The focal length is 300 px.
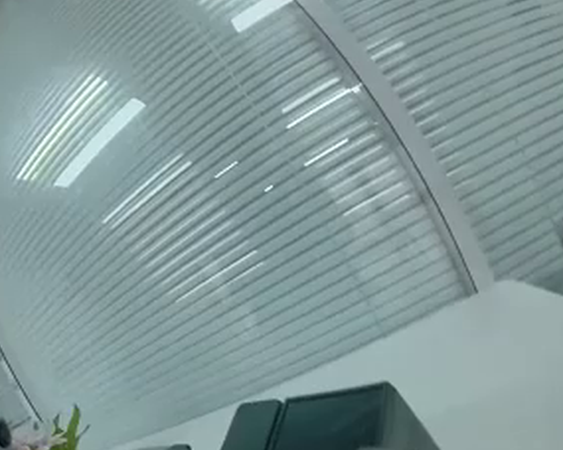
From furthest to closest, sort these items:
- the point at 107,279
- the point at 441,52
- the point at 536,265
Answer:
the point at 107,279 > the point at 441,52 > the point at 536,265

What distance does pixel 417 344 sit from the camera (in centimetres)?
34.6

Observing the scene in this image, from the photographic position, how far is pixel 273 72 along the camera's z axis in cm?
49.4

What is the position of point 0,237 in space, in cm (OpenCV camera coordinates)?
(-70.9, -1.3, 59.6)

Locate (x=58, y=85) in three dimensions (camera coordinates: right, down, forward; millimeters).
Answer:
(-481, -340, 574)

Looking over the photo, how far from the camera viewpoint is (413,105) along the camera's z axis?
0.449m

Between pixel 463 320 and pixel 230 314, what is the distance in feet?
1.182

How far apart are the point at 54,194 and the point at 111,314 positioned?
0.295 m

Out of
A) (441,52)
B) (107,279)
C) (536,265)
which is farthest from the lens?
(107,279)

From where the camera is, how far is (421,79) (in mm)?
449

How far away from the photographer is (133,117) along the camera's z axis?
53.3 centimetres

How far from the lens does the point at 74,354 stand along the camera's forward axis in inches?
21.37

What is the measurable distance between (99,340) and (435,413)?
621 mm

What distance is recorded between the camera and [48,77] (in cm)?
58.1

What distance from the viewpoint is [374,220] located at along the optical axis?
0.461m

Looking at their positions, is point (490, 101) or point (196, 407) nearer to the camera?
point (490, 101)

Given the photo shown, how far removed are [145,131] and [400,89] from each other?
0.431m

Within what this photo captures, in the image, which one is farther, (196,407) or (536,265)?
(196,407)

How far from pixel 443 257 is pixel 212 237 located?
1.228ft

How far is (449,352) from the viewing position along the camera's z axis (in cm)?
28.8

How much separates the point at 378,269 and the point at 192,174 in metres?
0.343

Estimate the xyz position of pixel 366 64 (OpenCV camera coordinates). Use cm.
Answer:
(12.3, -24.0, 43.3)

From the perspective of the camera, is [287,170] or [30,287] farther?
[30,287]
